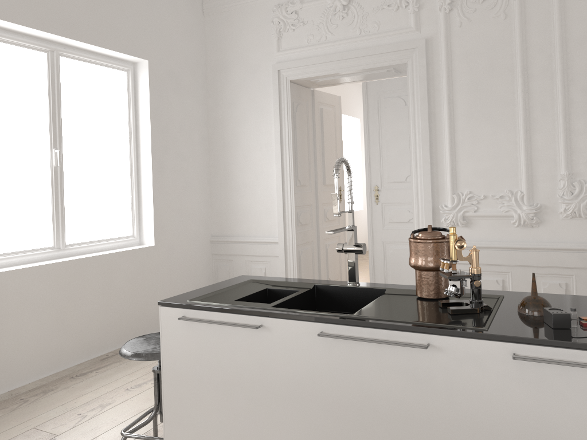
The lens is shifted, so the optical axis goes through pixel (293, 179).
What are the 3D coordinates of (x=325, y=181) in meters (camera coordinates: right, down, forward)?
(0.37, 0.02, 5.76)

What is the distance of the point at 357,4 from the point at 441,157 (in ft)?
5.41

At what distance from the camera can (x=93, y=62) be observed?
4.50 meters

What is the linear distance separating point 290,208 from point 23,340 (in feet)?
8.45

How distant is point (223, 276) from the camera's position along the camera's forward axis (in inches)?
217

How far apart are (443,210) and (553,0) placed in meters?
1.89

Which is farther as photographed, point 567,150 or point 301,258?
point 301,258

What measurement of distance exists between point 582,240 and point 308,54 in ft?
9.61

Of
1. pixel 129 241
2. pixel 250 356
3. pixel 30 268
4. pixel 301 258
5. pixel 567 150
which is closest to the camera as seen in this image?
pixel 250 356

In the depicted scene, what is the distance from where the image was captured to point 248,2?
5347 millimetres

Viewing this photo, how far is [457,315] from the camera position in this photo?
5.62 ft

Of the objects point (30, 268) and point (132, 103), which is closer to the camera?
point (30, 268)

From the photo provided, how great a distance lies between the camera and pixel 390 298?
6.69ft

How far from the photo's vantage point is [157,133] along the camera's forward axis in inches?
194

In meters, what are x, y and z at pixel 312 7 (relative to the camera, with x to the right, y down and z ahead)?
(0.19, -1.70, 5.01)

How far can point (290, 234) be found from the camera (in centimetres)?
513

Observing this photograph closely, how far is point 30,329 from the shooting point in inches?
145

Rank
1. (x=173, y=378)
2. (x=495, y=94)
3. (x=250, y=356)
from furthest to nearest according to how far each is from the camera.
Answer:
(x=495, y=94), (x=173, y=378), (x=250, y=356)

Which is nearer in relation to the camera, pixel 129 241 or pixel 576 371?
pixel 576 371

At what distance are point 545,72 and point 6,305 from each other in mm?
4404

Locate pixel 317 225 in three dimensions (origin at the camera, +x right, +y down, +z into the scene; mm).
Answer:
(265, 513, 5655)

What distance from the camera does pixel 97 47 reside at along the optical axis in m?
4.34

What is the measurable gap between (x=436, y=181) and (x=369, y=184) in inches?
38.8
